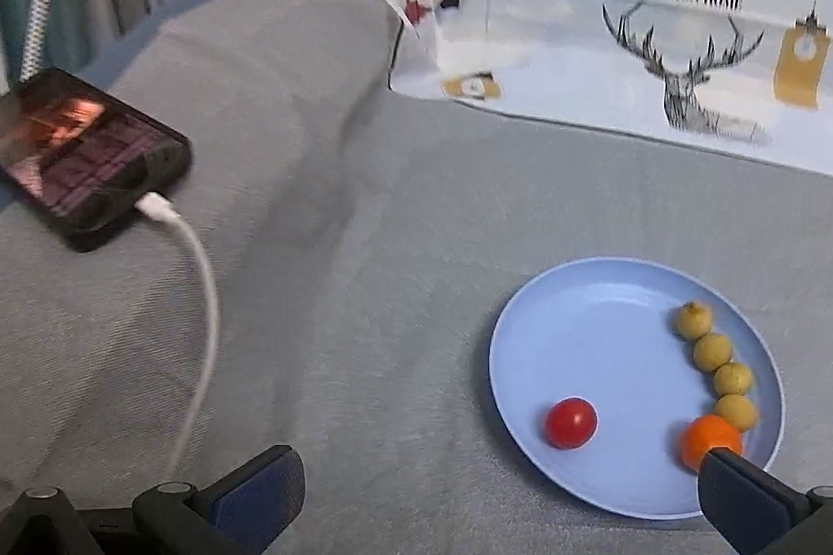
Can I get the width of the red tomato-like fruit near [570, 424]? Use a full sentence.
The width of the red tomato-like fruit near [570, 424] is 1.2 in.
What's the depth to the small orange near [710, 432]? Use a full sentence.
Seen from the camera, the small orange near [710, 432] lies at a depth of 13.3 in.
In this picture, how far from the camera is the blue bowl near [588, 329]? Use a full sentence.
From the viewpoint of this photo, the blue bowl near [588, 329] is 16.0 in away.
Compare the depth of the red tomato-like fruit near [570, 424] and the yellow-brown round fruit near [710, 351]; which is closer to the camera? Use a full sentence.
Of the yellow-brown round fruit near [710, 351] and the red tomato-like fruit near [570, 424], the one nearer the lens is the red tomato-like fruit.
